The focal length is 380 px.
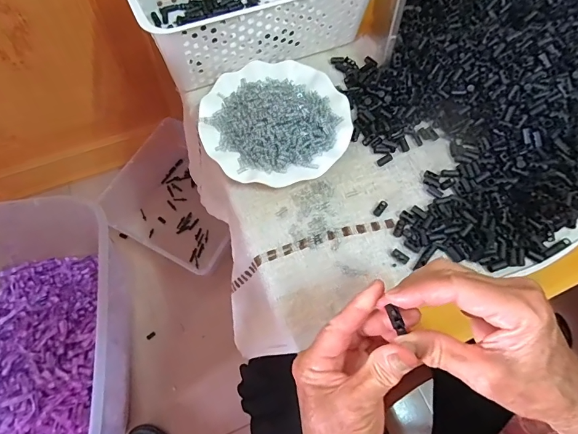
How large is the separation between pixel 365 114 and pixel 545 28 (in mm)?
255

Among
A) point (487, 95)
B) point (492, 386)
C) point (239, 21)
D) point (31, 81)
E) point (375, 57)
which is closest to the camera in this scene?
point (492, 386)

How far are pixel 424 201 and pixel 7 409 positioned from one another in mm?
790

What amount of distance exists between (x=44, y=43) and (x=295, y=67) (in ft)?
1.500

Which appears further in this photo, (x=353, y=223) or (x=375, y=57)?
(x=375, y=57)

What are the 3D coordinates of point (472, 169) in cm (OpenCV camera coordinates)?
(21.8, -5.8, 46.3)

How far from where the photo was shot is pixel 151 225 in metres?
0.935

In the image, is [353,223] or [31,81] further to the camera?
[31,81]

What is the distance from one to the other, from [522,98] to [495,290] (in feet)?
1.036

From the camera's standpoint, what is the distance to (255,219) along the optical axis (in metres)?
0.428

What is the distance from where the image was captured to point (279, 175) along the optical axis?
0.439 metres

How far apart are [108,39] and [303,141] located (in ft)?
1.533

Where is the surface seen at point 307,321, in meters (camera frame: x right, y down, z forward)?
(0.018, 0.103, 0.389)

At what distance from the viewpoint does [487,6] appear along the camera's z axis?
53.1 cm

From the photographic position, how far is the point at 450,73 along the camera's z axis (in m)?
0.478

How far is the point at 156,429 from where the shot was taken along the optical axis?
769 mm

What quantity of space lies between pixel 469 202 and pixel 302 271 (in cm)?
20.8

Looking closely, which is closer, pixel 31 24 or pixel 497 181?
pixel 497 181

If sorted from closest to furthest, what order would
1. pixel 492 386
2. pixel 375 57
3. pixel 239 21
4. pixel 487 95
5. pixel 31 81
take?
pixel 492 386, pixel 239 21, pixel 487 95, pixel 375 57, pixel 31 81

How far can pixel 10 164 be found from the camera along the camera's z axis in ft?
2.677

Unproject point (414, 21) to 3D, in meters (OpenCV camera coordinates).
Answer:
(0.160, -0.252, 0.481)

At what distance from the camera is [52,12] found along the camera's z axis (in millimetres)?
579

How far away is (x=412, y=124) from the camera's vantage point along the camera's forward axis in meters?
0.491
